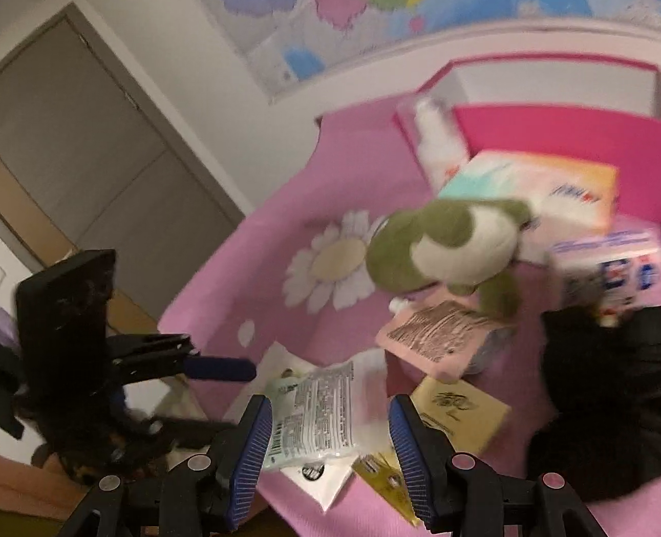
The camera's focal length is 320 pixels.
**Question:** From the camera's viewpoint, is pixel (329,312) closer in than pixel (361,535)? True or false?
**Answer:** False.

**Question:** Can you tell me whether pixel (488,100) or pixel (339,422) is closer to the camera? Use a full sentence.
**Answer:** Comparing pixel (488,100) with pixel (339,422), the nearer to the camera is pixel (339,422).

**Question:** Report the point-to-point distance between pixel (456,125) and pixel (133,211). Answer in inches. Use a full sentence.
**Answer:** Between pixel (456,125) and pixel (133,211), the distance is 54.7 inches.

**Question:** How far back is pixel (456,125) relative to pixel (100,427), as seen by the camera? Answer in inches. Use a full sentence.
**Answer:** Subtracting the depth of pixel (100,427) from that of pixel (456,125) gives 4.4 inches.

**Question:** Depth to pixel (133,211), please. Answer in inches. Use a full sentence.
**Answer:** Relative to the camera, pixel (133,211) sits at a depth of 47.5 inches.

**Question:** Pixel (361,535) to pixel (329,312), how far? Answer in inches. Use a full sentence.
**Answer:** Measured point to point, pixel (361,535) and pixel (329,312) are 7.1 inches apart.

